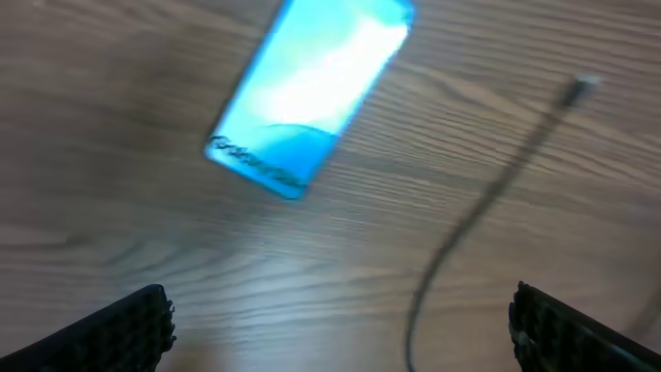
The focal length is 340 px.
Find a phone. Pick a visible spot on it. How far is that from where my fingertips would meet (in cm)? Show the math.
Where the fingertips would meet: at (328, 305), depth ≈ 9.5 cm
Phone: at (301, 94), depth ≈ 22.3 cm
Ahead = object depth - fingertip depth = 22.3 - 9.5 = 12.8 cm
Right of the fingertips ≈ -1.9 cm
Down from the fingertips ≈ -9.5 cm
Straight-line distance = sqrt(ahead^2 + right^2 + down^2) = sqrt(12.8^2 + (-1.9)^2 + (-9.5)^2) = 16.1 cm
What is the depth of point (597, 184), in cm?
31.2
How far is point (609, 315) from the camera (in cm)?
37.2
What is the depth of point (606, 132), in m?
0.296
